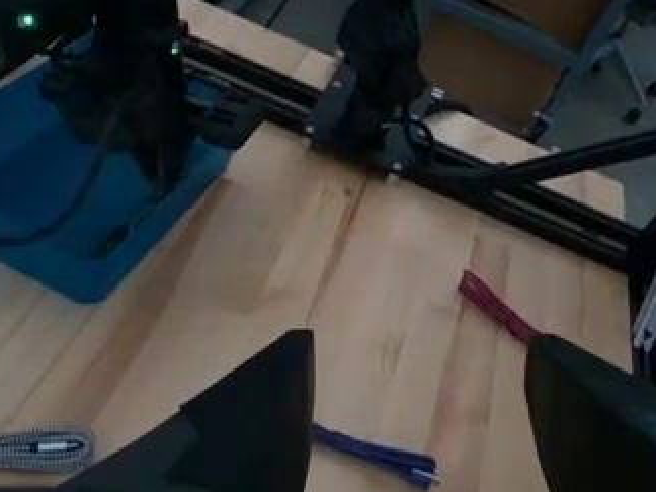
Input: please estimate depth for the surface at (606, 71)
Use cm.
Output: 330
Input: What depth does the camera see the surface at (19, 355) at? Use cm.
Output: 51
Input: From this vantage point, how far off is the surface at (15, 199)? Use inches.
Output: 24
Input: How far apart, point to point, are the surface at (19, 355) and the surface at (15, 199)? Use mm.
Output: 166
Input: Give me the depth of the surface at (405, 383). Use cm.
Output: 58
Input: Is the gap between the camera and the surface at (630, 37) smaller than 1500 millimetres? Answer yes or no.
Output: no
